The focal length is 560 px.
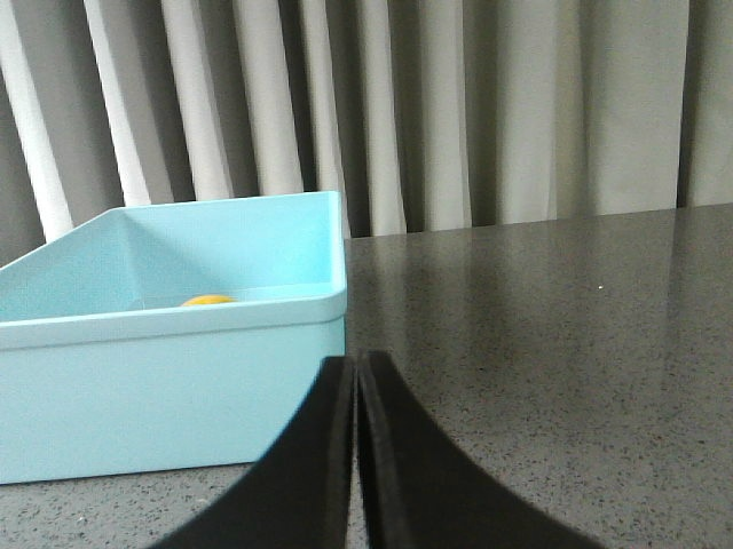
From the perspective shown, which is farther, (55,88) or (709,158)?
(709,158)

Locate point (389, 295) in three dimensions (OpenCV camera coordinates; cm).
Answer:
(2.3, 4.7, 56.8)

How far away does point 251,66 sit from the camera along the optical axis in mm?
724

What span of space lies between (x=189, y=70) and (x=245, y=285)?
30.4cm

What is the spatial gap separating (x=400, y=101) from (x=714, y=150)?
0.43m

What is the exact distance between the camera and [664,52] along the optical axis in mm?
738

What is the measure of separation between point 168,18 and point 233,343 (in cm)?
55.6

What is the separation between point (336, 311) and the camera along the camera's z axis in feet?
0.95

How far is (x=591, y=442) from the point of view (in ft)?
1.06

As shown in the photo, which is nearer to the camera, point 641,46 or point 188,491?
point 188,491

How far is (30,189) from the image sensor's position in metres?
0.78

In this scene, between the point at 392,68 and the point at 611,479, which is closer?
the point at 611,479

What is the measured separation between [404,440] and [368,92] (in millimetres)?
701

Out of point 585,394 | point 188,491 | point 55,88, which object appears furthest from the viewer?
point 55,88

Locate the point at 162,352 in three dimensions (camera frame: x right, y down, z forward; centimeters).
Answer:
(-10.6, 5.4, 29.2)

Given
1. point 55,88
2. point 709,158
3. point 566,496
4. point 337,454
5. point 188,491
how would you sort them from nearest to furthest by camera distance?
point 337,454, point 566,496, point 188,491, point 55,88, point 709,158

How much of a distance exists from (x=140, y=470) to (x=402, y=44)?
23.82 inches

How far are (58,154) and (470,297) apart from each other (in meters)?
0.56

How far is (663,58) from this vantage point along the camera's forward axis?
2.429ft

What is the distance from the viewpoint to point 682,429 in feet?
1.07

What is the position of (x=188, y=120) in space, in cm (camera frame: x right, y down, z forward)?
(-23.6, -17.0, 74.4)

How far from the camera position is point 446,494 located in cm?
6.6

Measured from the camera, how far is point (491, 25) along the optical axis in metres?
0.74
